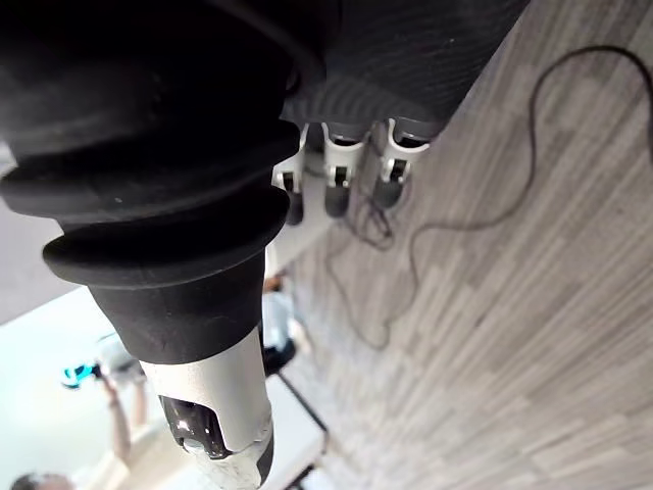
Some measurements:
Query: Estimate the distance from the camera to pixel (401, 419).
Result: Approx. 1647 mm.
Query: So how far away from us is pixel (470, 383) in this picture?
Result: Approx. 1048 mm.
Query: Hey, which is nearer the camera, pixel (504, 143) or pixel (117, 308)?
Result: Pixel (117, 308).
